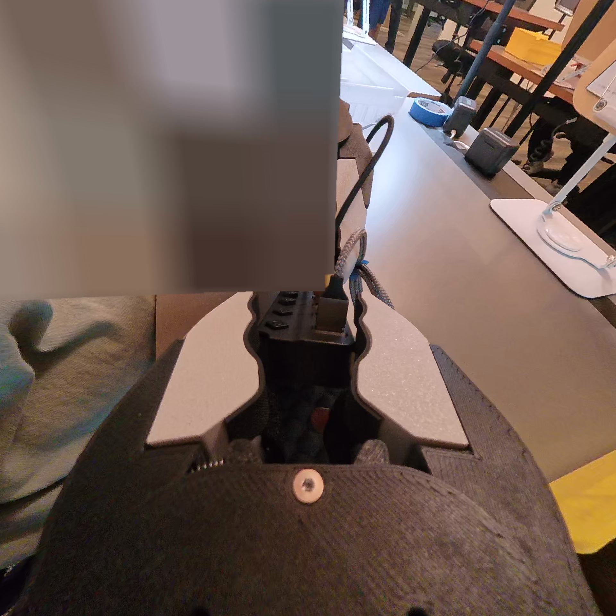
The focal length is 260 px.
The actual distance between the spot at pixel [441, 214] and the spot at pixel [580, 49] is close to 186.2 centimeters.
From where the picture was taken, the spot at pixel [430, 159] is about 53.4 centimeters away.
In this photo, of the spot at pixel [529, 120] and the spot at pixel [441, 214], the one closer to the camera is the spot at pixel [441, 214].
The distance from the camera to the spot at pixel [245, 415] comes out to 6.9 centimeters.
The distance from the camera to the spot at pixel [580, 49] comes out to 131.2 centimeters.
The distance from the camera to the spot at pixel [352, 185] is 18.2 centimeters.
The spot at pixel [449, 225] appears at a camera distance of 41.3 centimeters.
